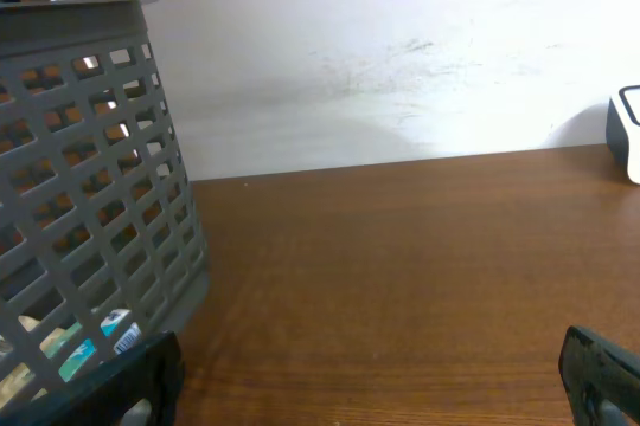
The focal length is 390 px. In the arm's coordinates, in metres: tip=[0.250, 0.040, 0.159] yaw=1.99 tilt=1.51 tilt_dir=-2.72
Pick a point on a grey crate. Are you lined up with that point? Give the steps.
Grey crate: pixel (101, 249)
Going straight down, the gripper lands: below the picture
Gap right in the picture ≈ -0.195 m
Gap up in the picture ≈ 0.147 m
Picture right, in the arm's axes = (cos(yaw), sin(yaw)) = (cos(1.99), sin(1.99)) = (-0.407, 0.913)
Picture up, in the arm's axes = (-sin(yaw), cos(yaw)) = (-0.913, -0.407)
Move = gap right * picture right + gap up * picture up = -0.195 * (-0.407, 0.913) + 0.147 * (-0.913, -0.407) = (-0.055, -0.238) m
Target = tip + move = (0.250, 0.040) + (-0.055, -0.238) = (0.195, -0.198) m
Length of the move = sqrt((-0.055)^2 + (-0.238)^2) = 0.244 m
Lined up (within 0.02 m)? 0.244 >= 0.02, so no
